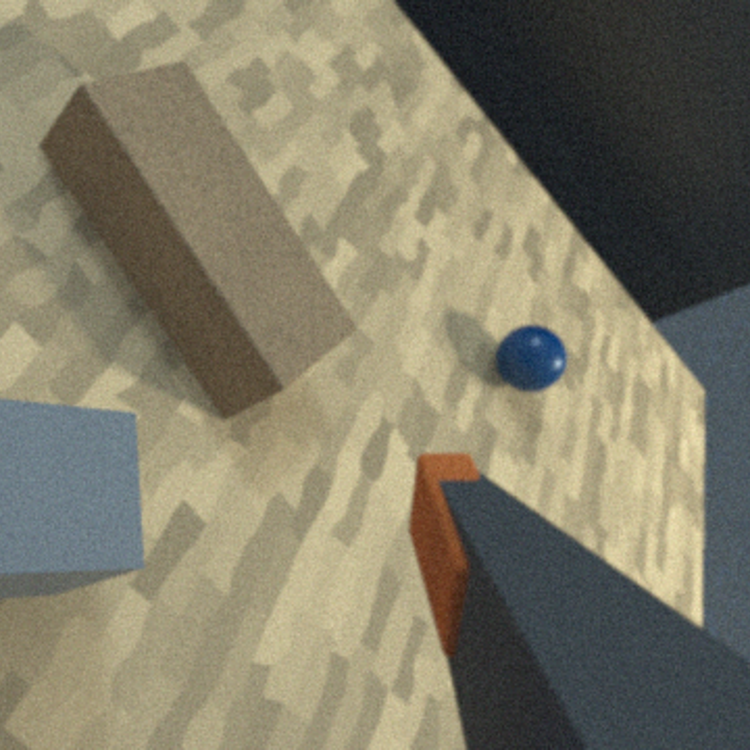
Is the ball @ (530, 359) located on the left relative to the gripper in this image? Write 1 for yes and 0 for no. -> 0
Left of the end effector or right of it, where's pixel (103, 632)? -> left
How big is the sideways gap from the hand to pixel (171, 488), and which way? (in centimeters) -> 2.1 left
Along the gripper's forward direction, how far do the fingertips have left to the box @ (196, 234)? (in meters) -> 0.172
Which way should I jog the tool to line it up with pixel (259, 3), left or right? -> right
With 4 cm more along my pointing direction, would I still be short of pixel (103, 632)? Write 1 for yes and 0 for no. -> 1
